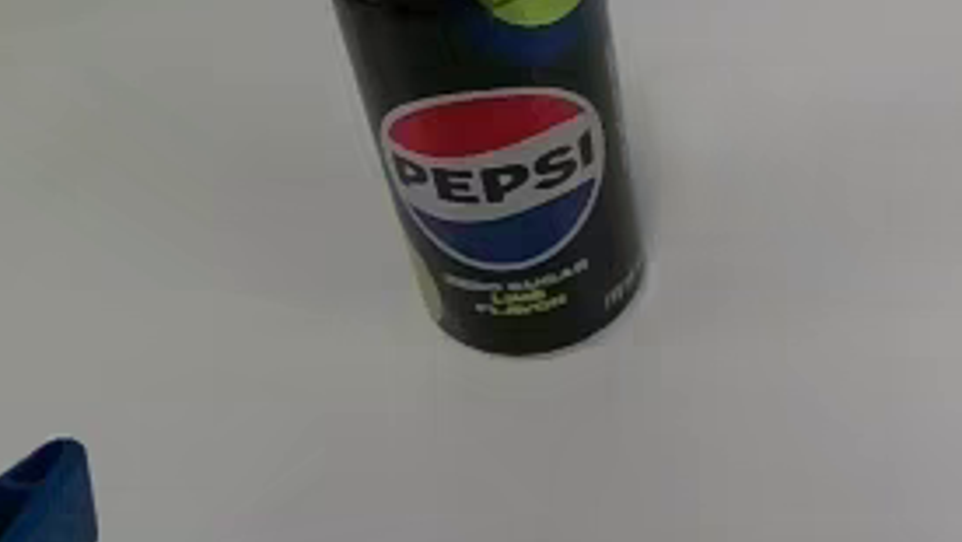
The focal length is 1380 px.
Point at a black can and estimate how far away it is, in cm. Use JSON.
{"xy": [491, 92], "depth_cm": 25.1}
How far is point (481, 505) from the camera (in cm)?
27.1
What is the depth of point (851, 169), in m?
0.33
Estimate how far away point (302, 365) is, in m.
0.30
